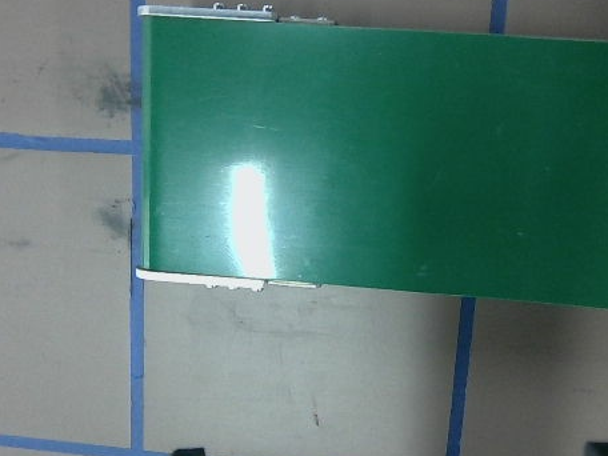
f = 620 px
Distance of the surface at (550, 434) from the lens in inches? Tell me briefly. It's 17.2 in away.
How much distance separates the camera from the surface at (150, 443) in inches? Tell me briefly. 19.1 in or so.
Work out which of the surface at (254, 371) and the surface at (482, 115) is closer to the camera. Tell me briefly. Pretty sure it's the surface at (482, 115).
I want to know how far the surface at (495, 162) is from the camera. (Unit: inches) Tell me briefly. Around 13.8 in.
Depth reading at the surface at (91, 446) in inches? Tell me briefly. 19.3 in or so.
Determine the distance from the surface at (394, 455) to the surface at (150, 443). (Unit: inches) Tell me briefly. roughly 7.4 in
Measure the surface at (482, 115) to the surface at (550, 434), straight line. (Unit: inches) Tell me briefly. Around 9.7 in, point to point.
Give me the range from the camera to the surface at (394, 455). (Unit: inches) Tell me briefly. Approximately 18.0 in.
